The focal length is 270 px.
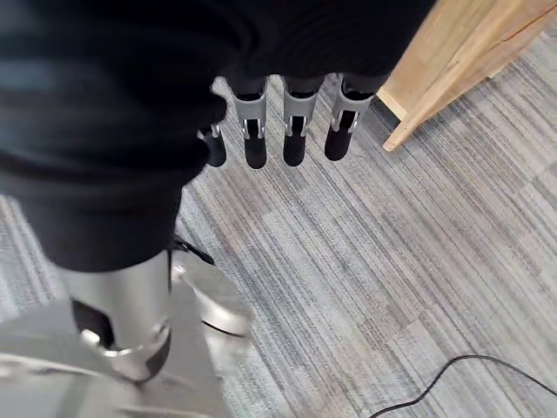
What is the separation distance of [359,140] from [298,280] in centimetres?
37.2

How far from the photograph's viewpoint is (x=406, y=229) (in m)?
0.638

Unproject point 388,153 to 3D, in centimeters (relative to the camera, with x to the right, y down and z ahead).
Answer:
(30.0, -16.7, 67.1)

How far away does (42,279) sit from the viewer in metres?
0.609

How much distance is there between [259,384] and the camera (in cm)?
57.2

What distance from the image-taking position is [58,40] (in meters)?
0.040

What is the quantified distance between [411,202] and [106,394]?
2.286 ft

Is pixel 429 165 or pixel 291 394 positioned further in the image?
pixel 429 165

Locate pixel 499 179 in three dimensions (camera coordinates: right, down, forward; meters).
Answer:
(0.571, -0.103, 0.669)

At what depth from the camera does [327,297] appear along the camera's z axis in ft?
1.984

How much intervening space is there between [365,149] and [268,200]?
27.0 centimetres

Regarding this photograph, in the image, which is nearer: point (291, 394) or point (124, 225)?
point (124, 225)

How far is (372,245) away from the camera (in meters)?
0.628

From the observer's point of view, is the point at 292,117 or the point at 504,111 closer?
the point at 292,117

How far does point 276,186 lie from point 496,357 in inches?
23.93

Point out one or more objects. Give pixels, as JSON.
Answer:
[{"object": "wooden furniture leg", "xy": [452, 61]}]

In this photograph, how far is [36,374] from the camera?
0.080 m

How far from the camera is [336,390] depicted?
0.571 metres
